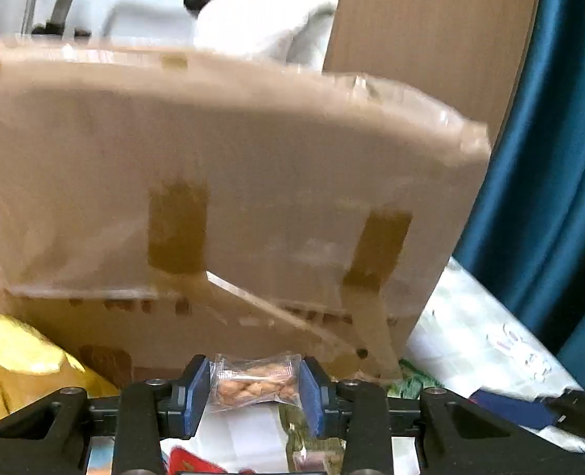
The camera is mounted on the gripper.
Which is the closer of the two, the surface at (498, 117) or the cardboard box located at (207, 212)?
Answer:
the cardboard box located at (207, 212)
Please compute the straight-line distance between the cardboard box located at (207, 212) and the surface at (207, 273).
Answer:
1.4 inches
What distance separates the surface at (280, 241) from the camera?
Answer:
7.4 inches
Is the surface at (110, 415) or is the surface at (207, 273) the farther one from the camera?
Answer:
the surface at (207, 273)
